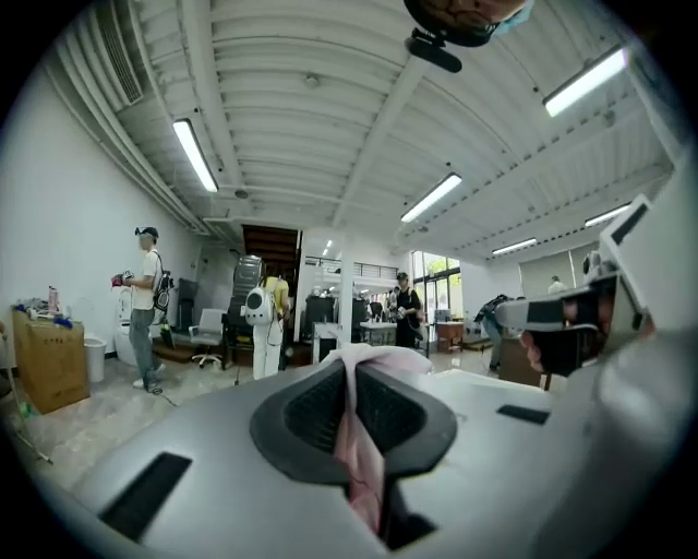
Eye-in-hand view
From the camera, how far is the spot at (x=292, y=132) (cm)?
144.9 centimeters
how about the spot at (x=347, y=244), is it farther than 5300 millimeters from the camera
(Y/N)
N
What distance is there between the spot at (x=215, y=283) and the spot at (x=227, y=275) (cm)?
40.0 centimeters
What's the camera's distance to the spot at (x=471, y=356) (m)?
3.109 meters
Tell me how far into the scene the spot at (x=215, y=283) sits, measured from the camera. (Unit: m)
3.860 meters
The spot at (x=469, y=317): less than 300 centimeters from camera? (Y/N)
N
